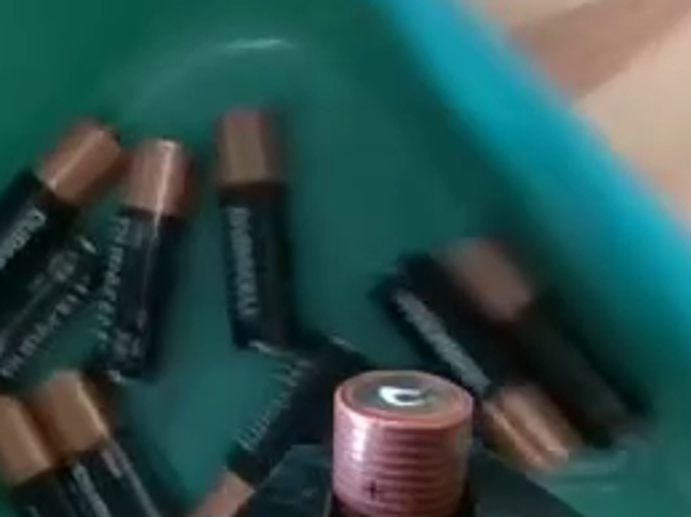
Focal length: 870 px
With the gripper camera view in mind, would the dark Duracell battery at column 142, row 257 be wider than 30 mm? No.
The dark Duracell battery at column 142, row 257 stays put; if you carried the black-and-copper battery at column 6, row 241 there, would you move it right or left across the image? Right.
